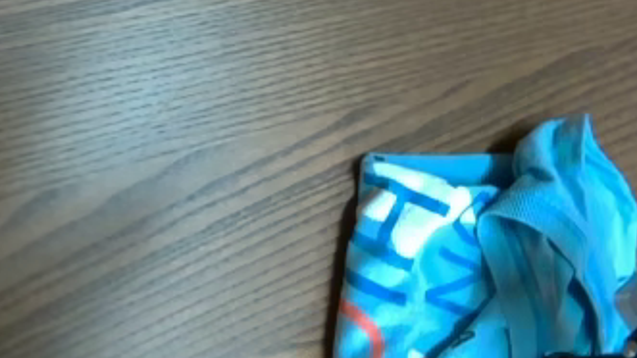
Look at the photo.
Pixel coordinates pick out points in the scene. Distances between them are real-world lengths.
**The spot at pixel 195,129 is how far from the spot at pixel 133,328? Don't use digits.**
Four inches

**How far does the spot at pixel 622,72 sit from the spot at pixel 306,332? Don't use digits.**
Eleven inches

**Tell me how far into the scene the spot at pixel 133,328 sits, measured from the camera. Don't use digits.**
Thirteen inches

